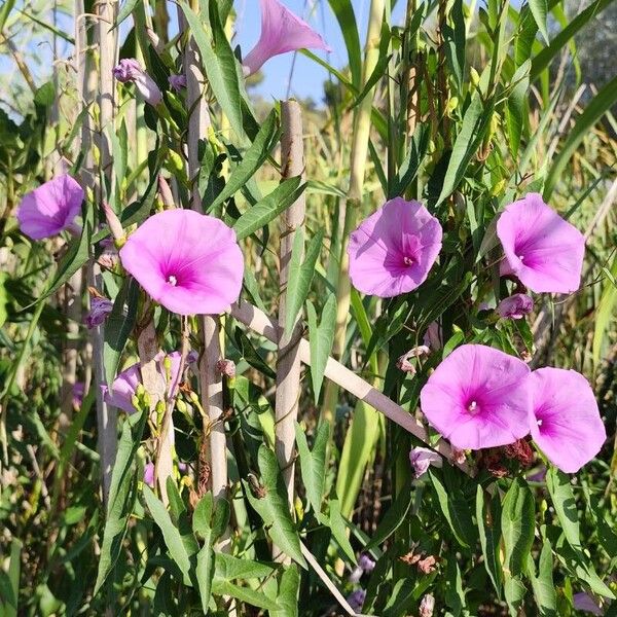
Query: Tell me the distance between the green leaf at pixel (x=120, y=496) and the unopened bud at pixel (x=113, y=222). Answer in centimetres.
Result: roughly 17.6 centimetres
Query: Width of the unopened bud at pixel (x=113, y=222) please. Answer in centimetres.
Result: roughly 0.8 centimetres
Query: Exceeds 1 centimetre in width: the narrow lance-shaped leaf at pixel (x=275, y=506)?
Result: yes
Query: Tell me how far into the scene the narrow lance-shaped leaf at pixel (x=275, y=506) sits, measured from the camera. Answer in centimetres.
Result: roughly 81.9 centimetres
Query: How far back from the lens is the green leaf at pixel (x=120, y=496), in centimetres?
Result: roughly 77.3 centimetres
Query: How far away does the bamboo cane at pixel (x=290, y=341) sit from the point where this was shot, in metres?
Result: roughly 0.831 metres
